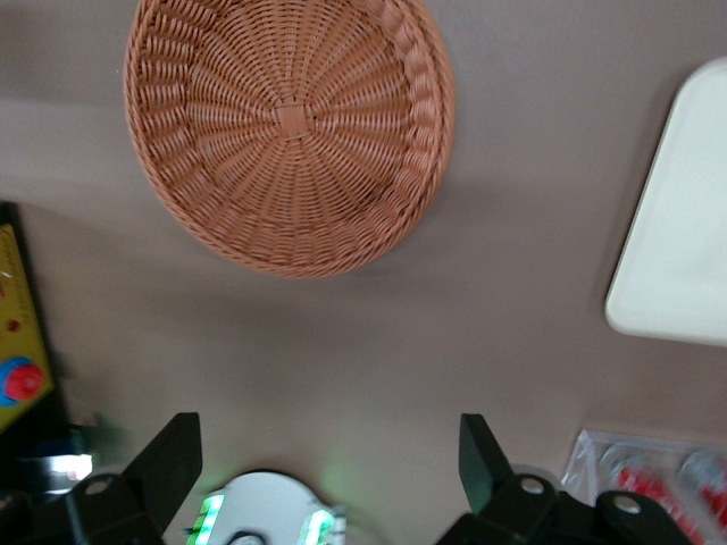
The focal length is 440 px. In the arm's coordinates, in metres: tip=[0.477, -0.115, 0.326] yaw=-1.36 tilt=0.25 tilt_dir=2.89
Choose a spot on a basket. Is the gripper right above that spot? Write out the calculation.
Basket: at (375, 204)
Spot straight below the gripper: (384, 221)
Offset right in the picture ≈ -0.011 m
Offset up in the picture ≈ 0.011 m
Picture right, in the arm's axes = (cos(yaw), sin(yaw)) = (cos(-1.36), sin(-1.36)) = (0.209, -0.978)
Picture up, in the arm's axes = (-sin(yaw), cos(yaw)) = (0.978, 0.209)
Move = offset right * picture right + offset up * picture up = -0.011 * (0.209, -0.978) + 0.011 * (0.978, 0.209) = (0.008, 0.013) m
New position = tip + move = (0.477, -0.115) + (0.008, 0.013) = (0.485, -0.102) m
Distance to move = sqrt(0.008^2 + 0.013^2) = 0.015 m
Lined up (within 0.02 m)? 0.015 < 0.02, so yes
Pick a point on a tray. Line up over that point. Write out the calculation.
Tray: at (682, 250)
Spot straight below the gripper: (384, 221)
Offset right in the picture ≈ 0.302 m
Offset up in the picture ≈ -0.037 m
Picture right, in the arm's axes = (cos(yaw), sin(yaw)) = (cos(-1.36), sin(-1.36)) = (0.209, -0.978)
Picture up, in the arm's axes = (-sin(yaw), cos(yaw)) = (0.978, 0.209)
Move = offset right * picture right + offset up * picture up = 0.302 * (0.209, -0.978) + (-0.037) * (0.978, 0.209) = (0.027, -0.303) m
New position = tip + move = (0.477, -0.115) + (0.027, -0.303) = (0.504, -0.418) m
Distance to move = sqrt(0.027^2 + (-0.303)^2) = 0.304 m
Lined up before the move (within 0.02 m)? 0.304 >= 0.02, so no
